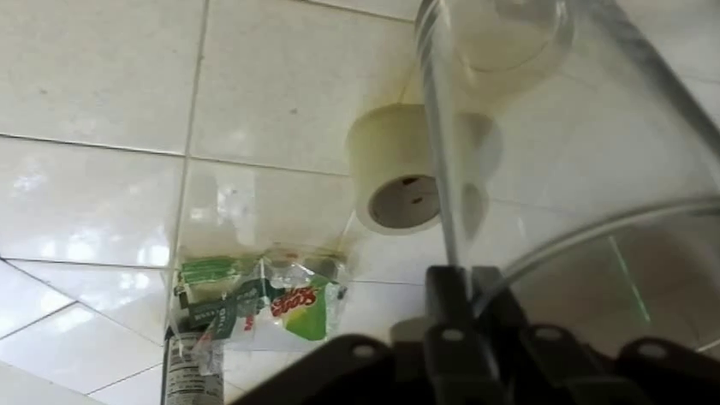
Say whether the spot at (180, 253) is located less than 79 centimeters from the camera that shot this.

yep

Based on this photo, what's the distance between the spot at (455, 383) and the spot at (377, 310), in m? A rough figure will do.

0.41 meters

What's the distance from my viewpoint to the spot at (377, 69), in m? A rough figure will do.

0.34 meters

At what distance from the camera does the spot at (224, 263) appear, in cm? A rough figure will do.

43 centimeters

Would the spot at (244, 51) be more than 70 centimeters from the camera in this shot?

nope

